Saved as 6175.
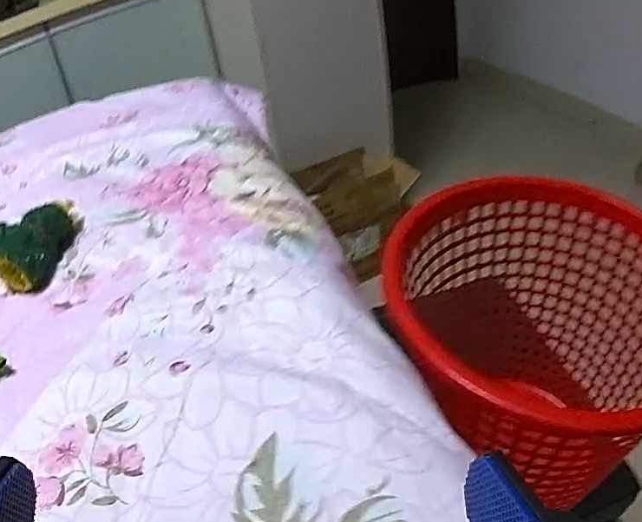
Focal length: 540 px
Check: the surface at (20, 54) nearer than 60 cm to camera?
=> No
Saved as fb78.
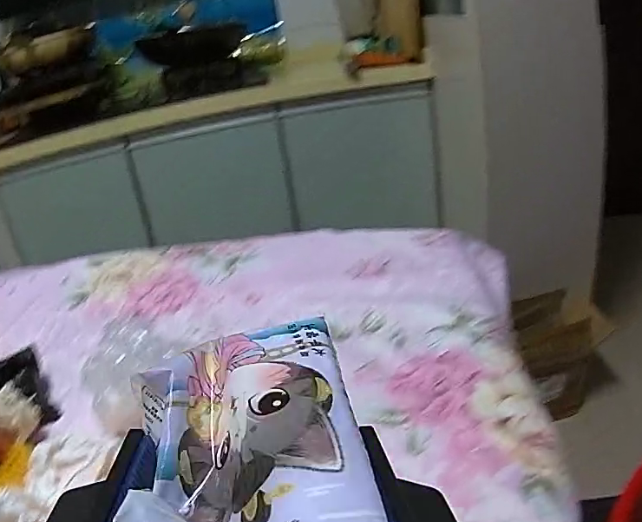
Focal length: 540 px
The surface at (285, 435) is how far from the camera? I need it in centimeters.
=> 10.0 cm
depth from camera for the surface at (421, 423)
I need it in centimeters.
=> 32.7 cm
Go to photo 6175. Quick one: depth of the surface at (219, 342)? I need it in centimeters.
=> 23.1 cm
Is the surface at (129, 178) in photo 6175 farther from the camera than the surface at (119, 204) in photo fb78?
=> No
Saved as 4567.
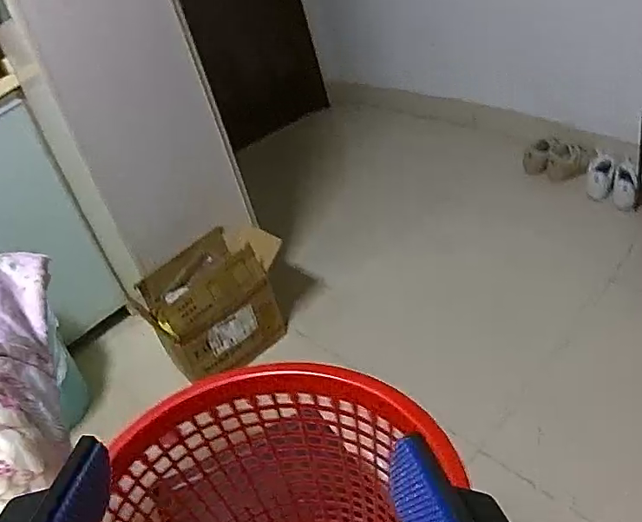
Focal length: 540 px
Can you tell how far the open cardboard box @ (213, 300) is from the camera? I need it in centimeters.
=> 111.6 cm
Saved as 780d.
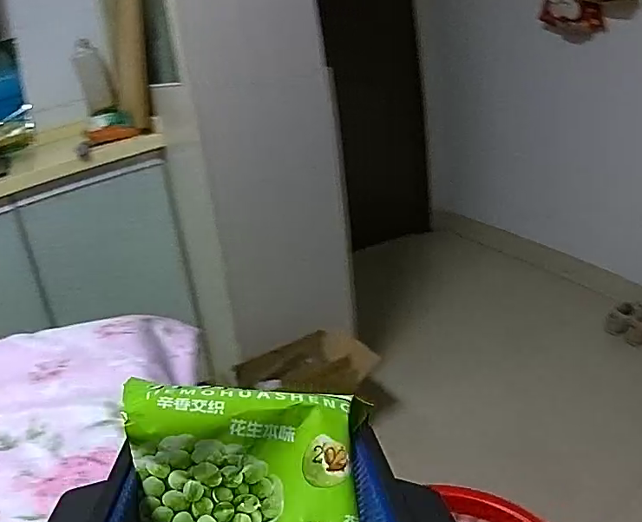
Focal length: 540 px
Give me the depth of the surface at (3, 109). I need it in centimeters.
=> 144.6 cm
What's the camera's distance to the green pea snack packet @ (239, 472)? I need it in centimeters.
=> 10.0 cm
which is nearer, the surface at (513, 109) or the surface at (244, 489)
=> The surface at (244, 489)
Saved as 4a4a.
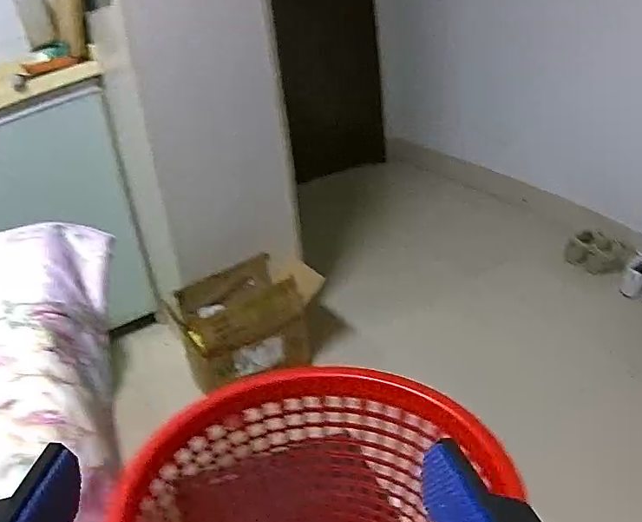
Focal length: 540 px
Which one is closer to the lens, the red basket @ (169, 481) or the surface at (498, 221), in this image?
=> The red basket @ (169, 481)
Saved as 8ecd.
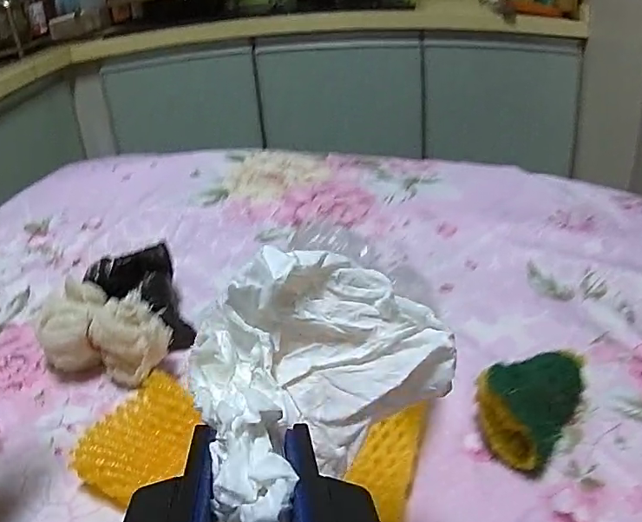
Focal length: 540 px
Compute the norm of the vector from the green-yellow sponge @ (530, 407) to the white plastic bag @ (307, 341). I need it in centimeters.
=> 12.6 cm
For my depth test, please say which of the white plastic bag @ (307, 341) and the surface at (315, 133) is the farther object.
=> The surface at (315, 133)
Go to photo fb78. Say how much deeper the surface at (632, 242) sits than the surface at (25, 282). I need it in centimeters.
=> 134.6 cm
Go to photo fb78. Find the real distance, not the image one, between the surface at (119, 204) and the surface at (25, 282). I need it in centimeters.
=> 69.2 cm
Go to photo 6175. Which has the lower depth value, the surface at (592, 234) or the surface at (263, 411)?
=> The surface at (263, 411)
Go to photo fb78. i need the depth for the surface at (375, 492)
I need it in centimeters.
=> 9.0 cm
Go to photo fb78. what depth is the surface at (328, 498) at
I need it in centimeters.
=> 8.8 cm
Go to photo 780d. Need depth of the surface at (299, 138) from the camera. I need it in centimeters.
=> 113.1 cm
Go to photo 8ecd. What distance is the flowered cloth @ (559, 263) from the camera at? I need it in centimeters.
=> 35.5 cm
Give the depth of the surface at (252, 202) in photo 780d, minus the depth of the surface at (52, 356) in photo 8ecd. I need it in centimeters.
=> 84.7 cm
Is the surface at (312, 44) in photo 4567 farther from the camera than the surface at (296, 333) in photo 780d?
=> Yes
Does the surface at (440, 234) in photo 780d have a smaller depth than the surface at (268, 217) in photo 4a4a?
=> No
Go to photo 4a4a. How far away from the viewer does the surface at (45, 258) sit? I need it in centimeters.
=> 45.1 cm
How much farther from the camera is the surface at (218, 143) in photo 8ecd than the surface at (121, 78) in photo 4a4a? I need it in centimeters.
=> 18.5 cm
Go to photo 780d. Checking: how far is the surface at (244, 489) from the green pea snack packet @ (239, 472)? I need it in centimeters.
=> 0.4 cm
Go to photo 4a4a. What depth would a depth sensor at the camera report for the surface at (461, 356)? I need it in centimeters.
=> 129.4 cm
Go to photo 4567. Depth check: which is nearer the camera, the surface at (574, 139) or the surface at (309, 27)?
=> The surface at (574, 139)
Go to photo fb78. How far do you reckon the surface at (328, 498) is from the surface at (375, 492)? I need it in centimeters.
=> 0.9 cm
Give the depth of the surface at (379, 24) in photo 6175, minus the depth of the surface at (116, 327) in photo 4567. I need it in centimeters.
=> -28.2 cm
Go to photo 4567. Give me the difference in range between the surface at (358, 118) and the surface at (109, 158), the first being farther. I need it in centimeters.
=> 122.6 cm
